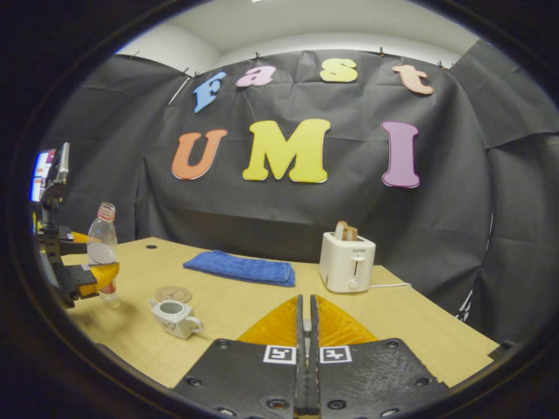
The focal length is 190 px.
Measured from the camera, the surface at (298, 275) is 59 centimeters away.
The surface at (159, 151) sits 95 centimeters from the camera.
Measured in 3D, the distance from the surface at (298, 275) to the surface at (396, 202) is 48 centimeters.
